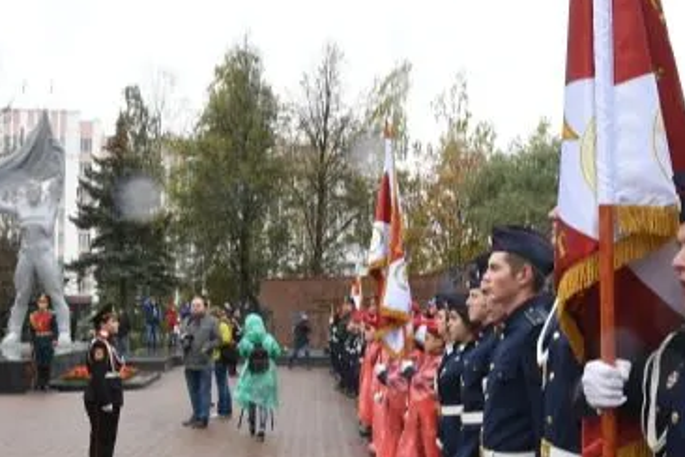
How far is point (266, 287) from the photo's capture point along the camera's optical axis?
133 ft

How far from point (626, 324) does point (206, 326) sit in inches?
517

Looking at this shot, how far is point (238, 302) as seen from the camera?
146 ft

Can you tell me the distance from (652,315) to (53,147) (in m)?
25.9

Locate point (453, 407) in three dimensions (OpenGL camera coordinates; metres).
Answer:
(0.74, -1.19, -6.60)

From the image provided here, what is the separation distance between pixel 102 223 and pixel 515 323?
38.5 m

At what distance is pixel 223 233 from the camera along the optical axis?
1792 inches

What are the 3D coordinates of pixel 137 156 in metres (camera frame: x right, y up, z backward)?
(-8.85, 3.10, -44.69)

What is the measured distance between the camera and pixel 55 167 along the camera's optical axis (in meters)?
27.4

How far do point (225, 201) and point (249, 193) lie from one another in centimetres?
112

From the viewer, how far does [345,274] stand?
44710 mm

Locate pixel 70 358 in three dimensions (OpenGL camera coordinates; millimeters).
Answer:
(-6967, -3362, -26272)

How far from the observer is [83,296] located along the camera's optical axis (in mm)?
72157

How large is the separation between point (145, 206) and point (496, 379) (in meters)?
39.5

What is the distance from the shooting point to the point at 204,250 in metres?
46.1

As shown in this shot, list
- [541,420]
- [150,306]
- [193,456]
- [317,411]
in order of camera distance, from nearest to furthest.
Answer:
1. [541,420]
2. [193,456]
3. [317,411]
4. [150,306]

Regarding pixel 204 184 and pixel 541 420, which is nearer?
pixel 541 420

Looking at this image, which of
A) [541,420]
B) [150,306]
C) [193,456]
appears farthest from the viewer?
[150,306]

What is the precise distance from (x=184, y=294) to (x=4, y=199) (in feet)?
71.3

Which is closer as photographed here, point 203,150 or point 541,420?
point 541,420

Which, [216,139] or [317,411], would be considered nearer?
[317,411]

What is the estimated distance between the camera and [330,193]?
45029mm

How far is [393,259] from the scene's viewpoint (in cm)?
1088
